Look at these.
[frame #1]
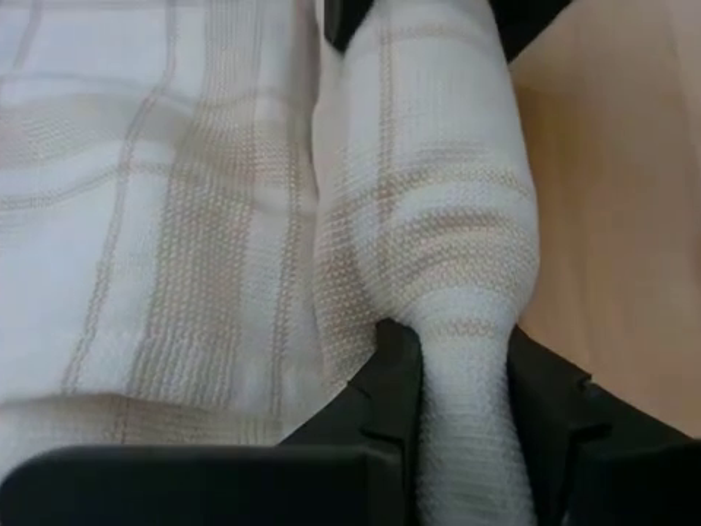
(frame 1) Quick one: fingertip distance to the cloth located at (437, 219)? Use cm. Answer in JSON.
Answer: {"answer_cm": 3.2}
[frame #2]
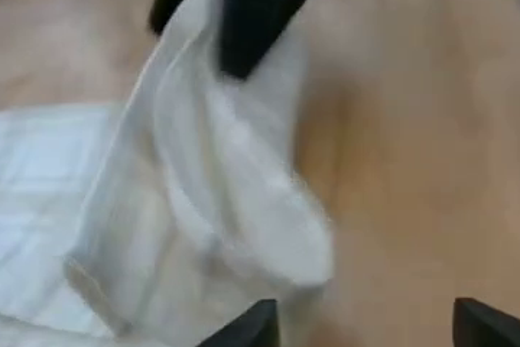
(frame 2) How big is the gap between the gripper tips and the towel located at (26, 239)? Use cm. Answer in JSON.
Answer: {"answer_cm": 19.7}
